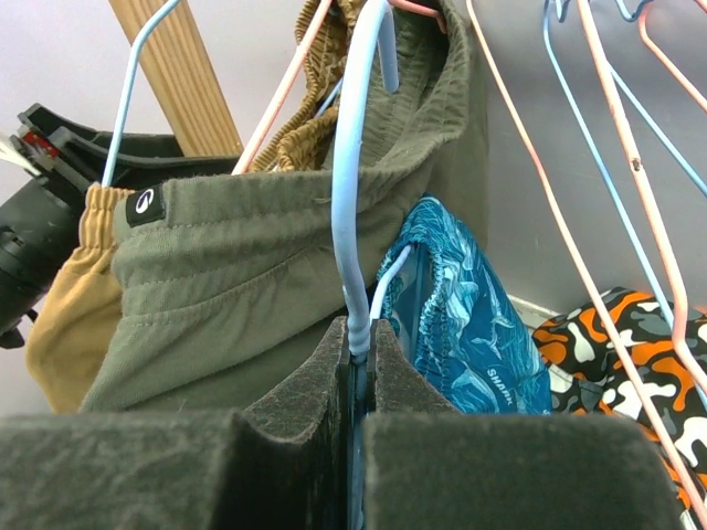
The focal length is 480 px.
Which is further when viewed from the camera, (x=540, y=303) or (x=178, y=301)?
(x=540, y=303)

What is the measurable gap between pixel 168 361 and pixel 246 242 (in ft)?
0.167

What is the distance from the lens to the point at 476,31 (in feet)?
1.284

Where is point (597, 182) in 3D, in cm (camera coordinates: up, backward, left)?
(7.7, -43.6, -22.9)

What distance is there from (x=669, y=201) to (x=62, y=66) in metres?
0.674

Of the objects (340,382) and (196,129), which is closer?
(340,382)

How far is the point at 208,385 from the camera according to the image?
18.7cm

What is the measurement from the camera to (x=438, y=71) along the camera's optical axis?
35.1cm

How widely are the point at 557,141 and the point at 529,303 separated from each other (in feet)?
0.836

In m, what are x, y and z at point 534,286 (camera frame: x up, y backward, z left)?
(-0.027, -0.592, -0.229)

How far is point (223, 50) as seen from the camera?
2.146 ft

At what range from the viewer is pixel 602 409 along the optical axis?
0.394 meters

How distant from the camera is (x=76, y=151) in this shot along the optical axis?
0.280 m

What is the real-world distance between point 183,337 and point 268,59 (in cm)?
52.0

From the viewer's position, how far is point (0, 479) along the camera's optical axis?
0.033 metres

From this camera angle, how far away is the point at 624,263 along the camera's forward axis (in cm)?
48.2

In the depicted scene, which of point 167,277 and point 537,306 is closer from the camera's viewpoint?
point 167,277

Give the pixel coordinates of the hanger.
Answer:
(341, 188)
